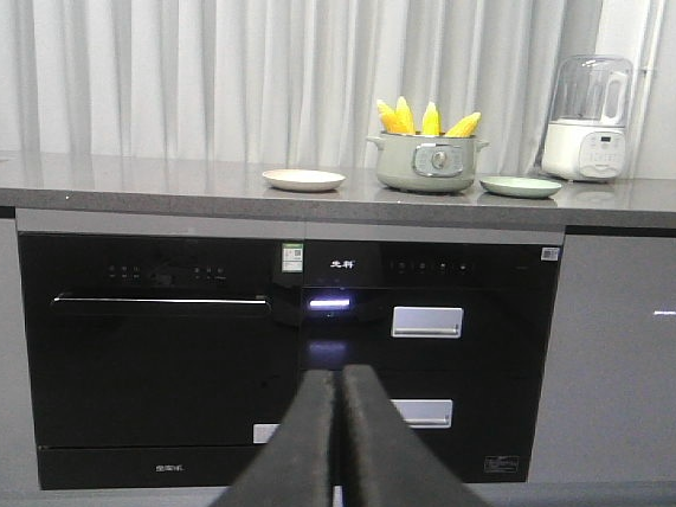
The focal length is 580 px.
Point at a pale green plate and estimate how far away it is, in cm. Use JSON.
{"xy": [521, 185], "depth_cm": 149.4}
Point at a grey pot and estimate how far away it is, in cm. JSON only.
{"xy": [429, 164], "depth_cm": 131.4}
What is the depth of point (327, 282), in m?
1.288
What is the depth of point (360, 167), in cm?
187.1
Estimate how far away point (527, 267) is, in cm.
132.0
